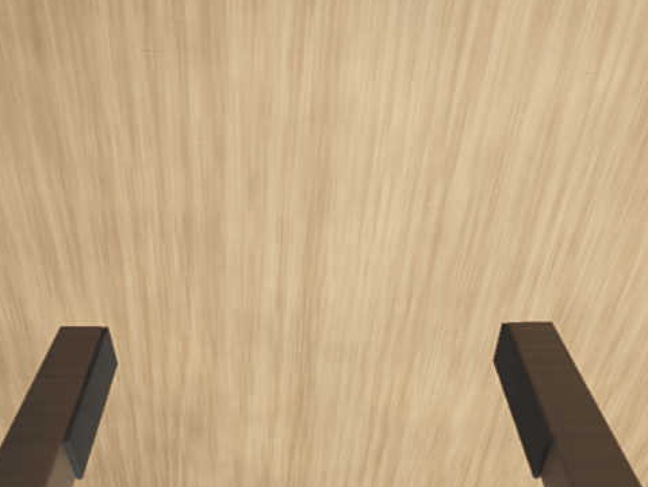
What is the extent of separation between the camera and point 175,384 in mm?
354

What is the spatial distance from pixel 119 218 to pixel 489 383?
216 millimetres

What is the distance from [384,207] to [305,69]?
0.243 feet

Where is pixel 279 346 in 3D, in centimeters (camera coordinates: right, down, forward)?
(-2.4, 5.5, 33.8)

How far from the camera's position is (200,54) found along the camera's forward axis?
24.7cm

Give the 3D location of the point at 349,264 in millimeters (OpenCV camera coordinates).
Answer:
(12, 10, 307)

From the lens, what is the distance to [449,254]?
0.304m

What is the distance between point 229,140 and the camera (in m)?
0.268

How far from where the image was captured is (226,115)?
26.2cm

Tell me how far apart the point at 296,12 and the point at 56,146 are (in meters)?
0.120

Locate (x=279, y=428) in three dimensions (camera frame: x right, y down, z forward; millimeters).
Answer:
(-27, 110, 375)

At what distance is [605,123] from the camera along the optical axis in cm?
26.7

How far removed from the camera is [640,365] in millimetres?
347

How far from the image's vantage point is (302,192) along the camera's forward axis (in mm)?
284

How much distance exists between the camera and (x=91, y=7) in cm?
23.5
